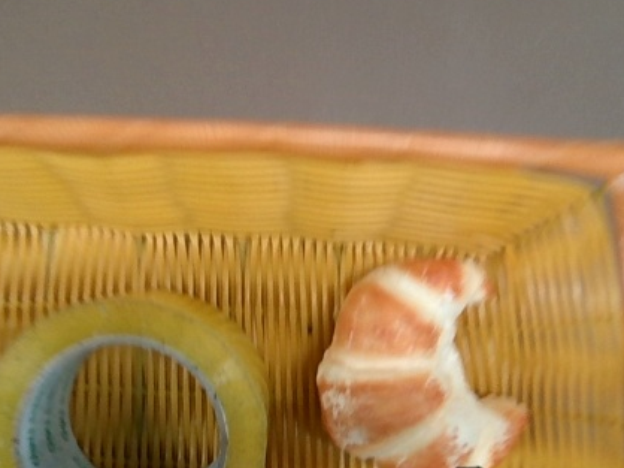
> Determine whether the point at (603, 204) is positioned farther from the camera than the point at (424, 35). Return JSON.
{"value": false}
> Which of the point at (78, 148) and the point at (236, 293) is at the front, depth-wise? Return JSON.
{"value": "point at (78, 148)"}
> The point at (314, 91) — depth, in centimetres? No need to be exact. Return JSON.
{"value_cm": 28}
